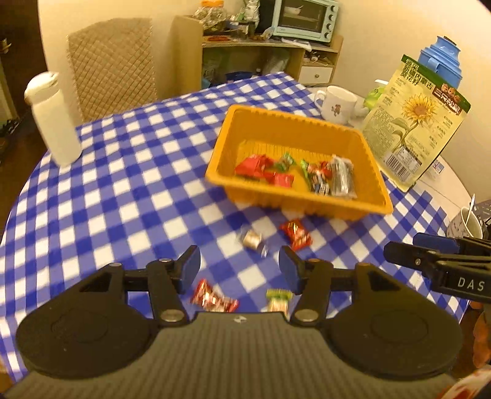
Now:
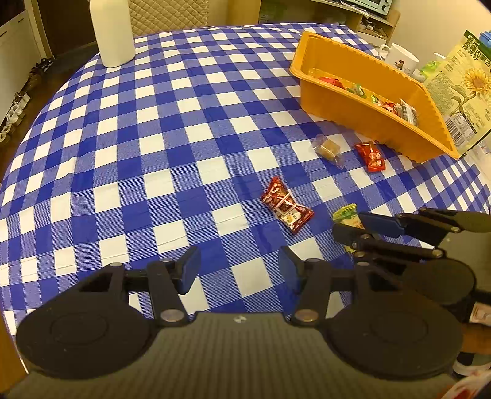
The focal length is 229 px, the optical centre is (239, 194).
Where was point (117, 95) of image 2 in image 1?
[70, 203]
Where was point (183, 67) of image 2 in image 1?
[122, 166]
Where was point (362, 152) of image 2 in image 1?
[287, 232]
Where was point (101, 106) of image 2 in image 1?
[59, 216]
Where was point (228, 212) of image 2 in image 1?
hidden
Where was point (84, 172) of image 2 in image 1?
[57, 282]
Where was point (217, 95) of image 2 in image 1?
[152, 197]
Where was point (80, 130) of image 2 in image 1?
[47, 240]
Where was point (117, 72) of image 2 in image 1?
[68, 174]
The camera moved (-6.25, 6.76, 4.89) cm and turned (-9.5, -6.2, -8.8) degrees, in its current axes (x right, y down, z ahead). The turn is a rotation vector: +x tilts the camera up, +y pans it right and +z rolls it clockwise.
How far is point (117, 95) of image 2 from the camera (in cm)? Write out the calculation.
Same point in image 1: (70, 203)
Lens distortion: too large to triangulate
Estimated depth ≈ 28.2 cm
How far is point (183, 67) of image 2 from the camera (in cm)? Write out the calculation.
Same point in image 1: (122, 166)
Lens distortion: too large to triangulate
Estimated depth ≈ 32.8 cm
